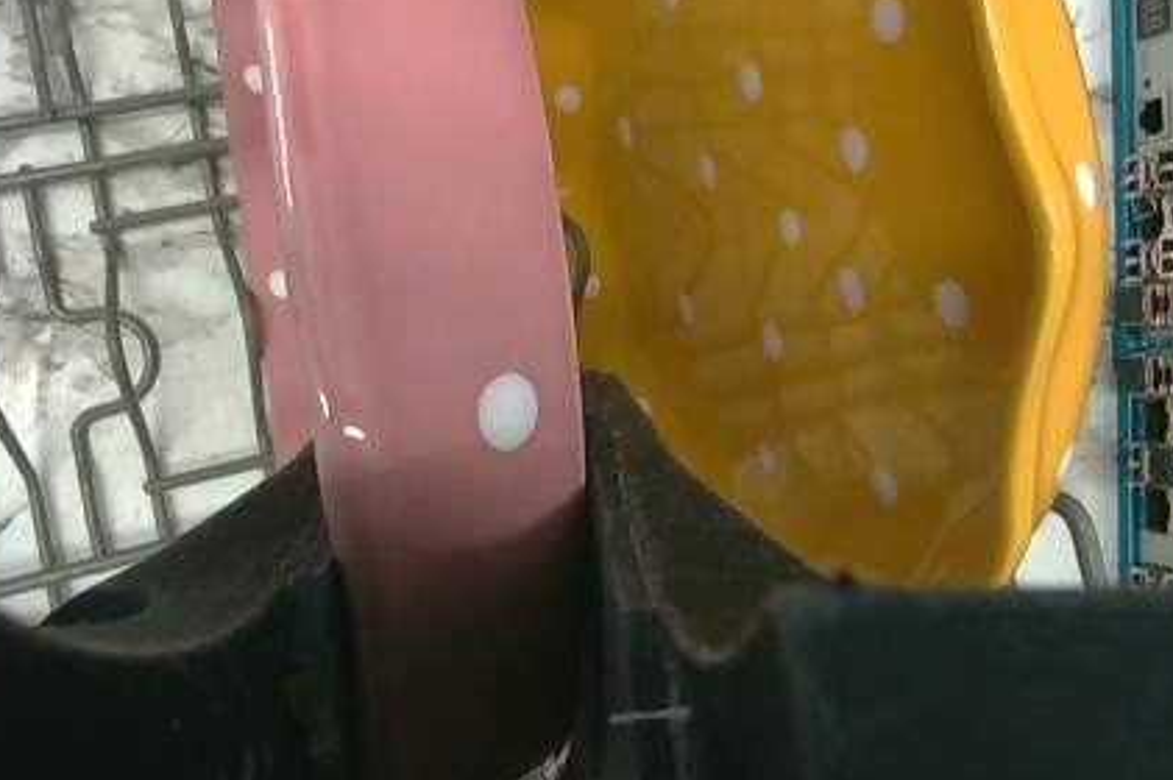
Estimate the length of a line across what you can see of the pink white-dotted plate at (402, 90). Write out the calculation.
Physical size ≈ 2.5 cm
Edge pixels: (283, 244), (557, 193)
Size in the image = sqrt((557 - 283)^2 + (244 - 193)^2) = 279 px
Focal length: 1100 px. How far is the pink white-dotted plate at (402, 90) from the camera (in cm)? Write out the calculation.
Distance from the camera = focal length * physical size / size in the image = 1100 * 2.5 / 279 = 9.9 cm
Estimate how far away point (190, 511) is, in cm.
29.0
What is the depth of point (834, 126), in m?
0.201
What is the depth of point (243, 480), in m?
0.295
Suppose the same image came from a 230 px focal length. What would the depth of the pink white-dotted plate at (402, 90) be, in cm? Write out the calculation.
Distance from the camera = focal length * physical size / size in the image = 230 * 2.5 / 279 = 2.1 cm
